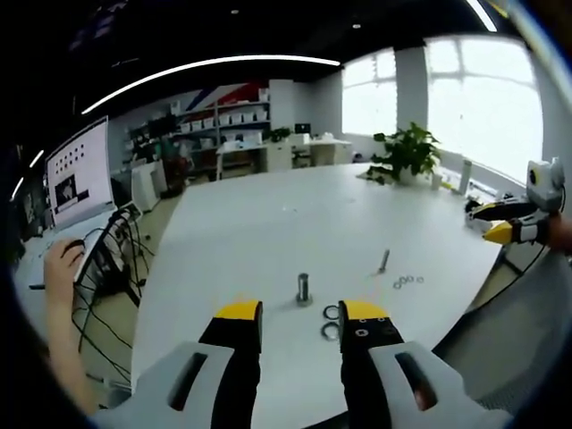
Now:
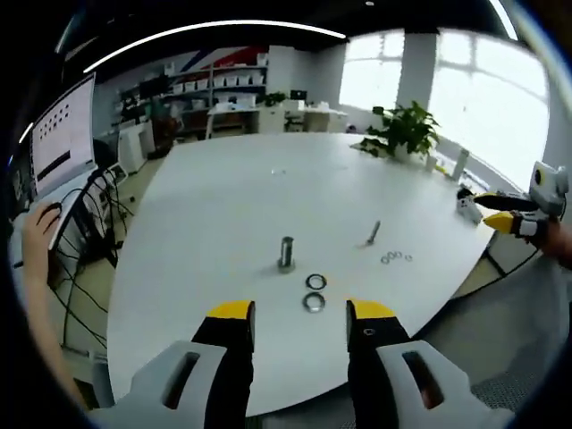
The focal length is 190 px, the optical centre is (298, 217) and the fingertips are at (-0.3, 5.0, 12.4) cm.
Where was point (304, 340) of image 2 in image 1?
[322, 366]
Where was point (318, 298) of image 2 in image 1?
[336, 327]
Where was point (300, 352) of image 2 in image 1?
[319, 377]
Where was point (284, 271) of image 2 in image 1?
[302, 305]
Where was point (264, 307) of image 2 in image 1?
[282, 338]
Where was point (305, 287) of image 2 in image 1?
[322, 318]
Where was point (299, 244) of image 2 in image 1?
[315, 279]
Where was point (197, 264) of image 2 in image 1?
[218, 302]
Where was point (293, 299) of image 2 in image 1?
[312, 330]
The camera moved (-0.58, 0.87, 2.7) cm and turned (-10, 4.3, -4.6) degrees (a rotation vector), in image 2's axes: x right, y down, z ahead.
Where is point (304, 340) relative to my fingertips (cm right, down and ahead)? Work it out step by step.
Match in image 1: (322, 366)
Lens distortion: too large to triangulate
Depth by eye ≈ 22.4 cm
Right of the camera ≈ 0.9 cm
Down from the camera ≈ 17.0 cm
Offset = (right, down, depth) - fingertips = (0.9, 17.0, 22.4) - (-0.3, 5.0, 12.4) = (1.2, 12.0, 10.0) cm
Is that point where the fingertips would close? no
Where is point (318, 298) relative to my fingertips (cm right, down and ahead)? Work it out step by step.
Match in image 1: (336, 327)
Lens distortion: too large to triangulate
Depth by eye ≈ 28.1 cm
Right of the camera ≈ 3.3 cm
Down from the camera ≈ 12.9 cm
Offset = (right, down, depth) - fingertips = (3.3, 12.9, 28.1) - (-0.3, 5.0, 12.4) = (3.6, 7.9, 15.7) cm
Is that point where the fingertips would close? no
